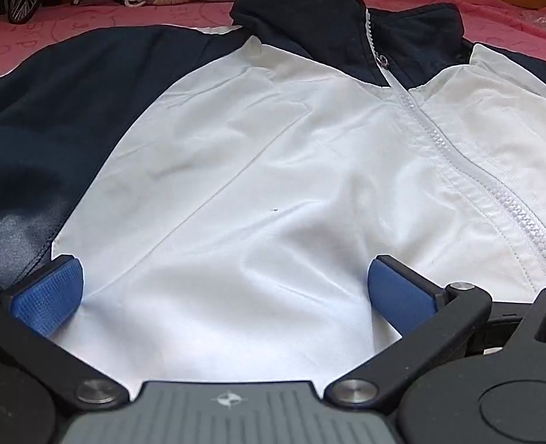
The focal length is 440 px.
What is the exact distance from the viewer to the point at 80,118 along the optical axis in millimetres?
171

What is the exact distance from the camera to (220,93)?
0.203 metres

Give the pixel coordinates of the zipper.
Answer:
(464, 166)

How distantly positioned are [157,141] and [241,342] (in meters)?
0.094

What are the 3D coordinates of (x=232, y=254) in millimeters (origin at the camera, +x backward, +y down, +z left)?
(-144, 11, 13)

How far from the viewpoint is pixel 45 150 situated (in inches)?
6.11

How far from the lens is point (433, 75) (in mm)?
261

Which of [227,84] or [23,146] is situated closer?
[23,146]

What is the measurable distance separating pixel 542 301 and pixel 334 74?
0.585ft

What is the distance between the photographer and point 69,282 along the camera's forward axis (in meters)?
0.122

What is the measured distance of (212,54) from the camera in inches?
8.94

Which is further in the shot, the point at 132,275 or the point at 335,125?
the point at 335,125

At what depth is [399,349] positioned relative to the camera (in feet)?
0.248

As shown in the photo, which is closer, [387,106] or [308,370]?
[308,370]

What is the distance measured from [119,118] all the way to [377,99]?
0.138 meters

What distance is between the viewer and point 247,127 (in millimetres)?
190

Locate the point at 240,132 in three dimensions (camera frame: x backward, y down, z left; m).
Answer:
(-0.188, -0.039, 0.014)

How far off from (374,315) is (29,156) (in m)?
0.139
